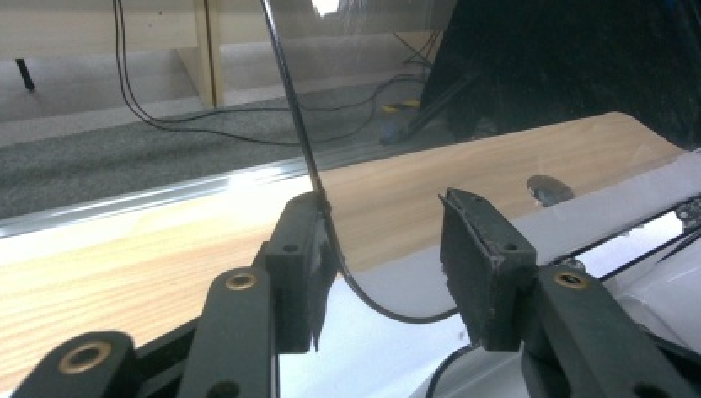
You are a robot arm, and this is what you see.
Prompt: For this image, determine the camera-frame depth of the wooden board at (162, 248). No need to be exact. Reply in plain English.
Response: Close to 0.22 m.

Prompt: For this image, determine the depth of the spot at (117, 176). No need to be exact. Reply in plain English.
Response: Close to 1.06 m.

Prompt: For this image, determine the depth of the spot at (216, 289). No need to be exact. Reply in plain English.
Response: Close to 0.07 m.

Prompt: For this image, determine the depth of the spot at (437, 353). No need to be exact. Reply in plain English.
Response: Close to 0.19 m.

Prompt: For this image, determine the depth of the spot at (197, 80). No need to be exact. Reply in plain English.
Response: Close to 1.32 m.

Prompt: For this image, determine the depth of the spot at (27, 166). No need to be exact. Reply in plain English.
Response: Close to 1.03 m.

